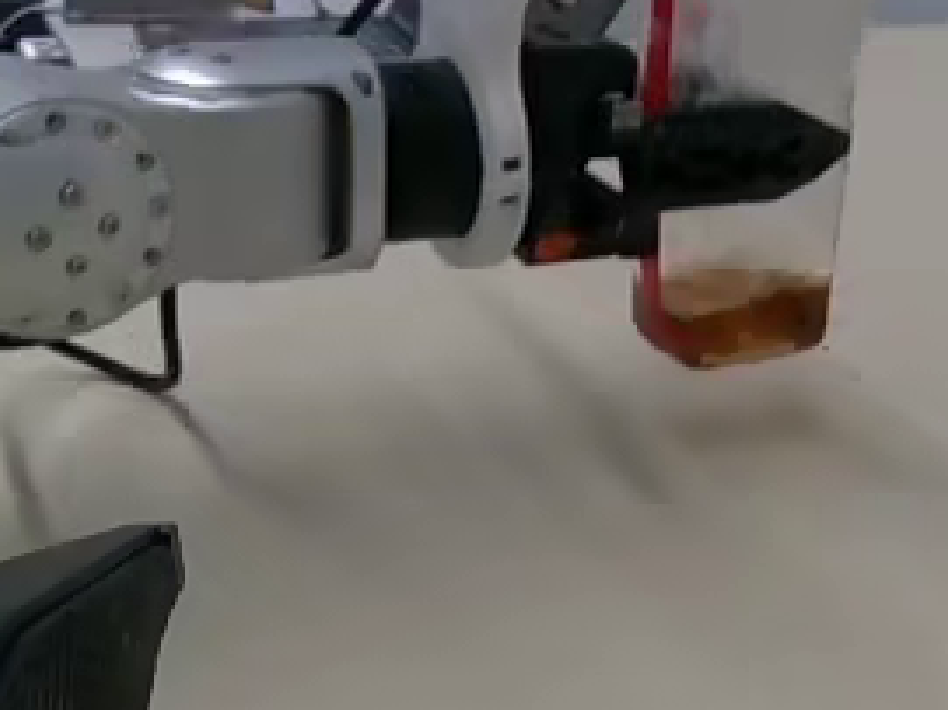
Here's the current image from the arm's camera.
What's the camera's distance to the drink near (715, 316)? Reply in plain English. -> Roughly 16.4 inches from the viewpoint.
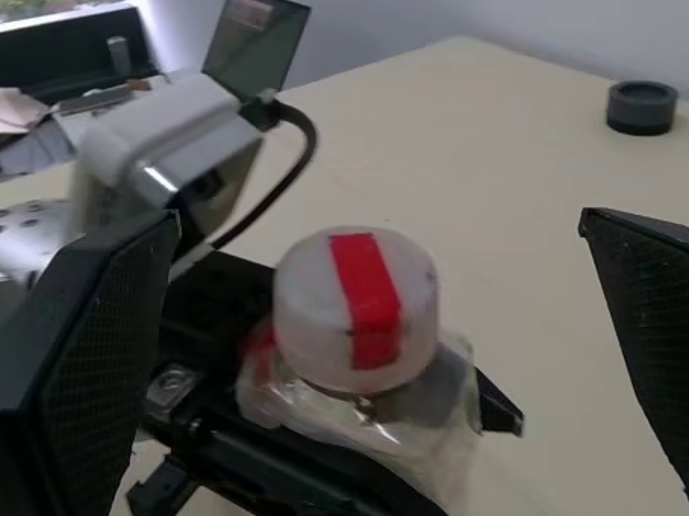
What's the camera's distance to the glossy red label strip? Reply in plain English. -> Roughly 4.9 inches from the viewpoint.
